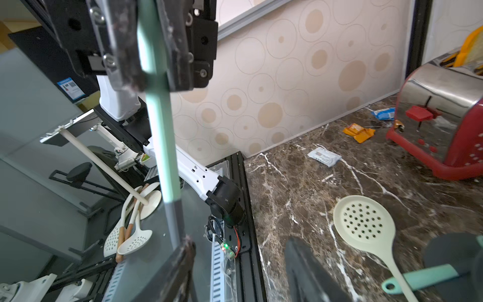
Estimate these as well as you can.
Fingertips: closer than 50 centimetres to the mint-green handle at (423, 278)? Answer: yes
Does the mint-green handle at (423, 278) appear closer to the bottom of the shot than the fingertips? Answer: yes
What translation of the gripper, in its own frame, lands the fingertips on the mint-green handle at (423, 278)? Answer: 29.9 centimetres right, 21.2 centimetres down and 9.9 centimetres forward
